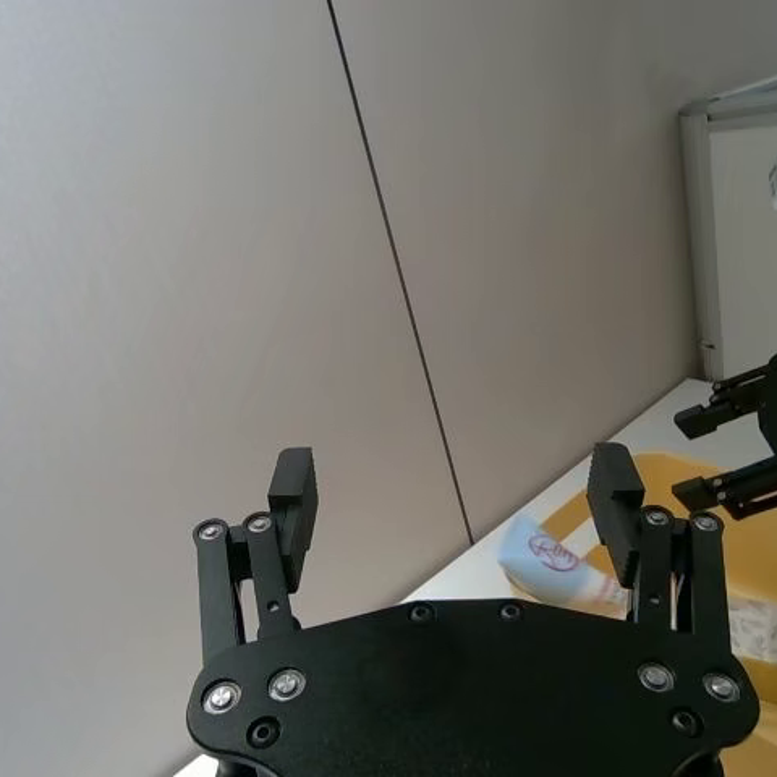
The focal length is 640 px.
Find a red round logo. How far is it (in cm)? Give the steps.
Position in the image: (546, 549)
Opposite edges: (531, 538), (571, 568)
Span in the image = sqrt((571 - 531)^2 + (568 - 538)^2) = 50 px
Actual span: about 3.0 cm
Distance = focal length * actual span / span in the image = 640 * 3.0 / 50 = 38.4 cm
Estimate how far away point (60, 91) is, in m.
0.353
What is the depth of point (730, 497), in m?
0.321
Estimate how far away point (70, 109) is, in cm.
35.8
